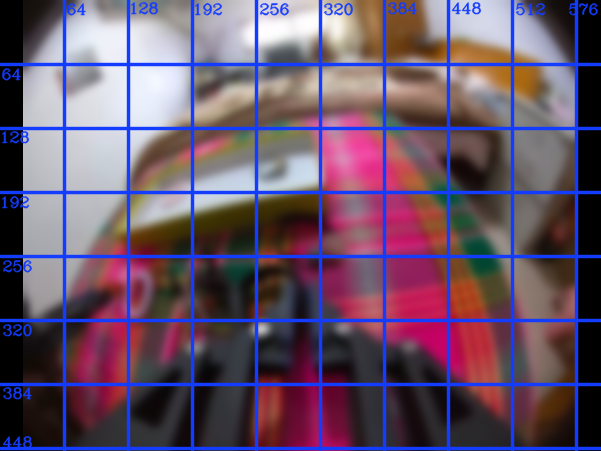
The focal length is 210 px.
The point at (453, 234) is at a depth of 15 cm.
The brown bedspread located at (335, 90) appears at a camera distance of 78 cm.
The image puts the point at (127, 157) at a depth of 123 cm.
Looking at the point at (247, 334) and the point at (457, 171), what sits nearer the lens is the point at (247, 334).
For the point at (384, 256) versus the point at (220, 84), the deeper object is the point at (220, 84).
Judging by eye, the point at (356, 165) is 25 cm from the camera.
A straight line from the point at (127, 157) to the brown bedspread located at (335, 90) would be 161 cm long.
